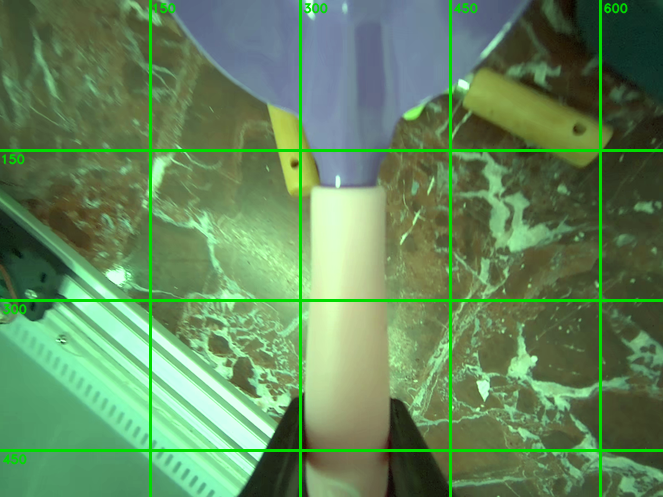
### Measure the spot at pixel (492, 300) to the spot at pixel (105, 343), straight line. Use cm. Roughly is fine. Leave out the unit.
37

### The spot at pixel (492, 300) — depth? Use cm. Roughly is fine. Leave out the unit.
21

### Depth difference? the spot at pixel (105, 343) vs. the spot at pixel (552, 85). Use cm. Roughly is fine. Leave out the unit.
12

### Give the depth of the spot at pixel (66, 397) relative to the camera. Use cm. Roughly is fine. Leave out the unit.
32

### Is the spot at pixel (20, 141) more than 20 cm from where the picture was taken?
Yes.

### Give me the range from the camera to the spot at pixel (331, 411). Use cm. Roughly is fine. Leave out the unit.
7

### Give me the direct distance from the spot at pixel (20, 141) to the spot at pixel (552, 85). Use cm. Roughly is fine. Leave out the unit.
45

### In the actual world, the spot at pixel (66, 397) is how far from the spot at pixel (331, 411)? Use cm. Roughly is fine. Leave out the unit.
40

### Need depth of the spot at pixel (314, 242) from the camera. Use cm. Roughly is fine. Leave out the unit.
6

